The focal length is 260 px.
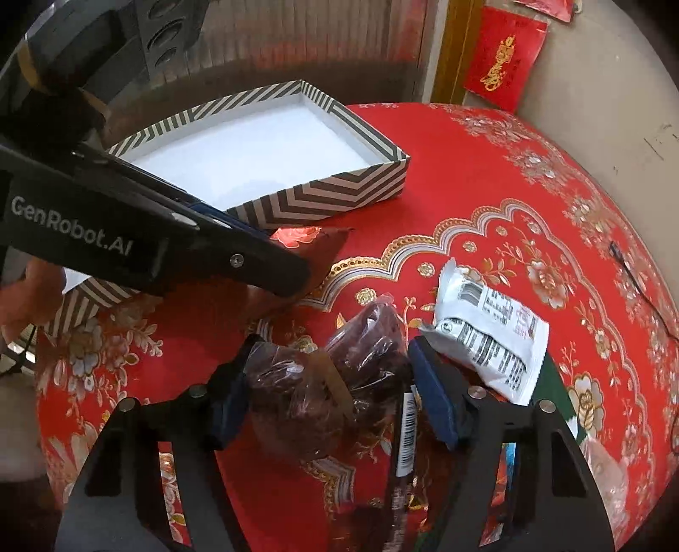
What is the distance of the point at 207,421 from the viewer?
0.207 ft

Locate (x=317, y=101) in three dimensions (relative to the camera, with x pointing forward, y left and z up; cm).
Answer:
(25.1, 2.2, 20.3)

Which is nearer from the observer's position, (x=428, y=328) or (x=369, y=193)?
(x=428, y=328)

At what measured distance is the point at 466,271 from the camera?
0.533 feet

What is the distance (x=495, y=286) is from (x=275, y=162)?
0.679 feet

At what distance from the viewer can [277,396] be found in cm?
8.6

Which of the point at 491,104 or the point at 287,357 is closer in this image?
the point at 287,357

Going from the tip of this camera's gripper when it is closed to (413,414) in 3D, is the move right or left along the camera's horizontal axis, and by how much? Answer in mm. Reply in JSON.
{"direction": "right", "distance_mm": 27}

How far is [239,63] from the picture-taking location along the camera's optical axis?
1.061 feet

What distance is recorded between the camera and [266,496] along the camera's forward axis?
0.09 meters

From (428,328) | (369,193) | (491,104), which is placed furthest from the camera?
(491,104)

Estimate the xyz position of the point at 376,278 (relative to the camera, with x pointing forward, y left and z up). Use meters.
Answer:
(0.158, -0.024, 0.000)

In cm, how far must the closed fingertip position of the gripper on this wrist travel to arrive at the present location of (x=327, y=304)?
2.9

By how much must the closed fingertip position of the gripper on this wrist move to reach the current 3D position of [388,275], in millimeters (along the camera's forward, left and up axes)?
(31, -31, 38)

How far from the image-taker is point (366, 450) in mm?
107

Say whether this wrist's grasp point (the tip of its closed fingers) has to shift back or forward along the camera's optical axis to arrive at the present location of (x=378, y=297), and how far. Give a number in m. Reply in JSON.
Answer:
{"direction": "forward", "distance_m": 0.022}

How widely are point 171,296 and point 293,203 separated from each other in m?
0.10

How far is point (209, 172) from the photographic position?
0.21 meters

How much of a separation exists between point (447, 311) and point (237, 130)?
0.29 metres

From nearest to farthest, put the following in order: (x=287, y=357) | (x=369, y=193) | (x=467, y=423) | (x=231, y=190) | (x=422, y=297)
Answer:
(x=467, y=423) → (x=287, y=357) → (x=422, y=297) → (x=369, y=193) → (x=231, y=190)

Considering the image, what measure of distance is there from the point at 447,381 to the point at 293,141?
0.25 metres

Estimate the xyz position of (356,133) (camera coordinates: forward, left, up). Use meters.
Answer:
(0.211, -0.018, 0.130)

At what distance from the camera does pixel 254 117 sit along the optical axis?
0.27 metres

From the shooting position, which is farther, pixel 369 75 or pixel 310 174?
pixel 369 75

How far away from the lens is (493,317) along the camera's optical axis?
123 mm

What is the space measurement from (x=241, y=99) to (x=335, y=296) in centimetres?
28.0

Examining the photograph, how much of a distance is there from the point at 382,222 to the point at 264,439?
0.15 metres
